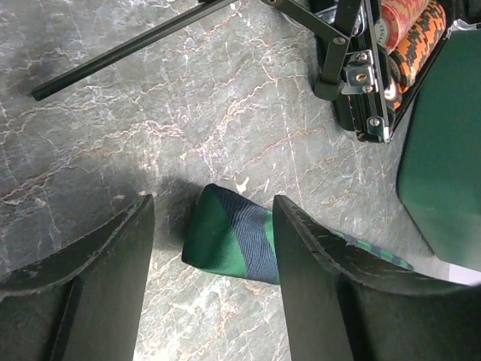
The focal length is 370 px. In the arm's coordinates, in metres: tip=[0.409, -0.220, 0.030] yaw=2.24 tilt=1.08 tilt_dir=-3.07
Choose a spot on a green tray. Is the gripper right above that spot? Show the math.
Green tray: at (446, 175)
Where the gripper would land: (176, 197)
Offset right in the image ≈ 0.303 m
Offset up in the image ≈ -0.013 m (measured in the arm's xy plane; from this camera angle, the point appears above the landing spot)
Image right, in the arm's axes = (cos(yaw), sin(yaw)) = (cos(2.24), sin(2.24)) = (-0.620, 0.784)
Image up, in the arm's axes = (-sin(yaw), cos(yaw)) = (-0.784, -0.620)
Move = offset right * image right + offset up * image up = 0.303 * (-0.620, 0.784) + (-0.013) * (-0.784, -0.620) = (-0.178, 0.246) m
Goal = tip + move = (0.409, -0.220) + (-0.178, 0.246) = (0.231, 0.026) m
Distance to move = sqrt((-0.178)^2 + 0.246^2) = 0.304 m
Lined up (within 0.02 m)? 0.304 >= 0.02, so no
